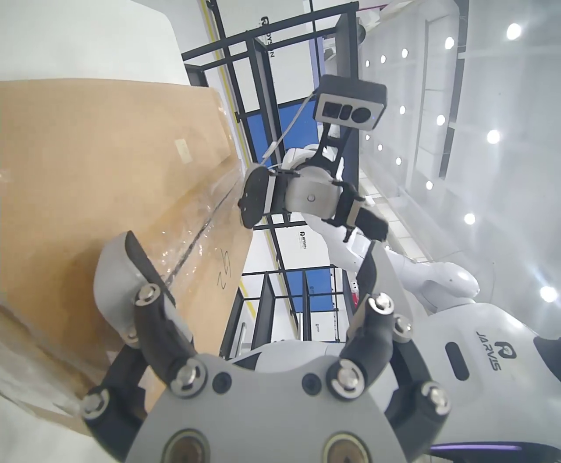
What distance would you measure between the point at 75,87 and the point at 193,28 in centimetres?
270.2

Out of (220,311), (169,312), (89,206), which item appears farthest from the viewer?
(220,311)

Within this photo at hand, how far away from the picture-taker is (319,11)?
590 mm

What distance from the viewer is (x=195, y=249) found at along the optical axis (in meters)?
0.187

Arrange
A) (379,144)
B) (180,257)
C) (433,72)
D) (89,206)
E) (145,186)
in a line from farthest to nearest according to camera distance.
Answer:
1. (379,144)
2. (433,72)
3. (180,257)
4. (145,186)
5. (89,206)

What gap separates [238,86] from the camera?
261.8 cm

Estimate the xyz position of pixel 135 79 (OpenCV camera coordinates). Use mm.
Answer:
(-225, -263, 336)

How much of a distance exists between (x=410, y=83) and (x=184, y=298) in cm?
573.0

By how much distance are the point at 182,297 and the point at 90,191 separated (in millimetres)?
96

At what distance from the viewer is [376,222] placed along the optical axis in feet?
0.573

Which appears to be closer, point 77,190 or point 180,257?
point 77,190

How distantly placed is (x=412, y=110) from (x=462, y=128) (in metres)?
1.185

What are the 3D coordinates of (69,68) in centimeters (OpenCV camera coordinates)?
(-23.9, -20.0, 22.4)

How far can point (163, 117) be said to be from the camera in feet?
0.519

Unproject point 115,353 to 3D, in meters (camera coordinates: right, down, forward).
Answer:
(-0.077, 0.059, 0.101)

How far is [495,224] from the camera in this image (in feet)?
10.071

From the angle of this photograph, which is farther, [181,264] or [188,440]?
[181,264]

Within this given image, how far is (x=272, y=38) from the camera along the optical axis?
2.180 meters

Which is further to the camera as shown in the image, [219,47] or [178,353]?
[219,47]

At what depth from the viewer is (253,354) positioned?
66.9cm

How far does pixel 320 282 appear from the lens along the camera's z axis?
11.106ft

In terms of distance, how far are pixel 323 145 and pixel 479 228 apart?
469.4 centimetres

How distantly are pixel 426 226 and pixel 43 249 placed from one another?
541.9 centimetres
